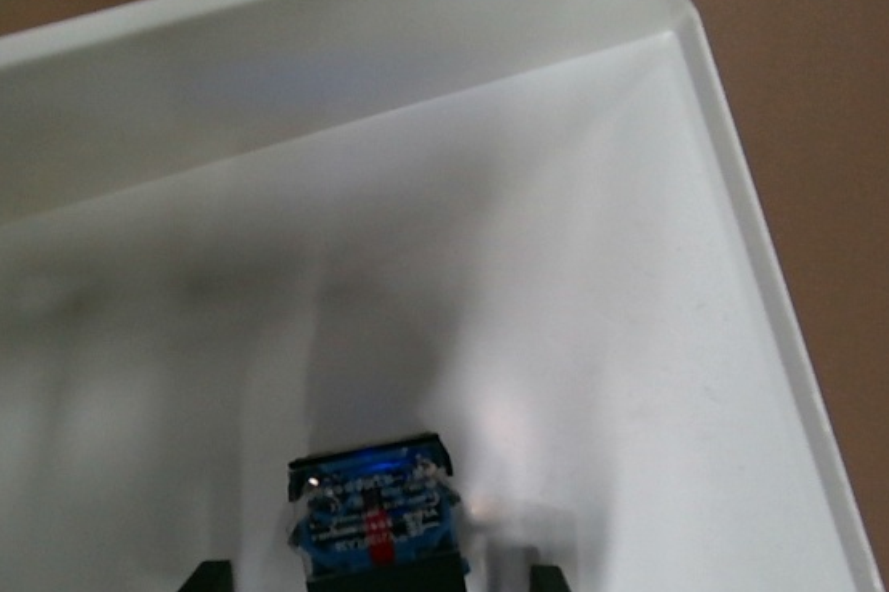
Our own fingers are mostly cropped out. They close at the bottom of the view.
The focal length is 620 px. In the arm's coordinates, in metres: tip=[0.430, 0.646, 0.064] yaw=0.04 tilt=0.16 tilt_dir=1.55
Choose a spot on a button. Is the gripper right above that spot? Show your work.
Button: pixel (379, 555)
Spot straight below the gripper: (386, 589)
Gap right in the image ~ 0.000 m
Gap up in the image ~ 0.017 m
Image right, in the arm's axes = (cos(yaw), sin(yaw)) = (cos(0.04), sin(0.04)) = (0.999, 0.040)
Image up, in the arm's axes = (-sin(yaw), cos(yaw)) = (-0.040, 0.999)
Move = gap right * image right + gap up * image up = 0.000 * (0.999, 0.040) + 0.017 * (-0.040, 0.999) = (-0.001, 0.017) m
Target = tip + move = (0.430, 0.646) + (-0.001, 0.017) = (0.429, 0.663) m
Distance to move = sqrt((-0.001)**2 + 0.017**2) = 0.017 m
Lined up (within 0.02 m)? 0.017 < 0.02, so yes
